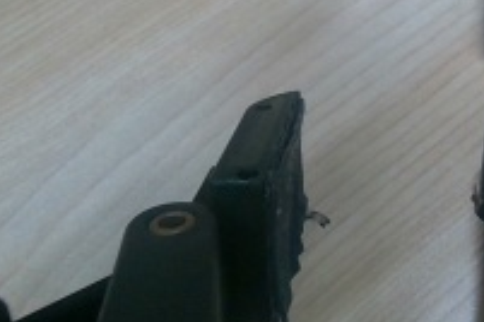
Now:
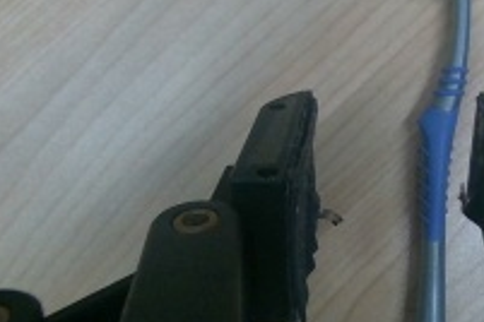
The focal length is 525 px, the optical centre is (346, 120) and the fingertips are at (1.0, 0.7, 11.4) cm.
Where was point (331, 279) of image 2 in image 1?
[404, 312]
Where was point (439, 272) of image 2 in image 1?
out of view
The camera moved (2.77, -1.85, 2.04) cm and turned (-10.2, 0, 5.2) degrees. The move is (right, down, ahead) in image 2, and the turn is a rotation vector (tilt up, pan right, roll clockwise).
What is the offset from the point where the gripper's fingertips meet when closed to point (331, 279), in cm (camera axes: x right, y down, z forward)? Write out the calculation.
In image 1: (404, 312)
Lens distortion: small
Without the rotation = (404, 312) rotated by (10.2, 0, -5.2) degrees = (414, 206)
Parallax in x = 414 − 331 = 83 px
Pixels from centre = 414 − 346 = 68 px
Depth = (focal length × move right − pixels from centre × move ahead) / parallax = (525 × 2.77 − 68 × 2.04) / 83 = (1454.25 − 138.72) / 83 = 1315.53 / 83 = 15.8 cm
Right of the camera = (x − centre x) × depth / focal length = (331 − 346) × 15.8 / 525 = -0.5 cm
Down from the camera = (y − centre y) × depth / focal length = (279 − 120) × 15.8 / 525 = 4.8 cm
From the fingertips = (right, down, depth) − fingertips = (-0.5, 4.8, 15.8) − (1.0, 0.7, 11.4) = (-1.5, 4.1, 4.4) cm
Between the fingers? no
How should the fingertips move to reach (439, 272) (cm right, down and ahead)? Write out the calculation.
In image 1: out of view, so can't triangulate
Depth by eye ≈ 15.0 cm
Right of the camera = (x − centre x) × depth / focal length = (439 − 346) × 15.0 / 525 = 2.7 cm
Down from the camera = (y − centre y) × depth / focal length = (272 − 120) × 15.0 / 525 = 4.3 cm
From the fingertips = (right, down, depth) − fingertips = (2.7, 4.3, 15.0) − (1.0, 0.7, 11.4) = (1.7, 3.6, 3.6) cm
Between the fingers? no
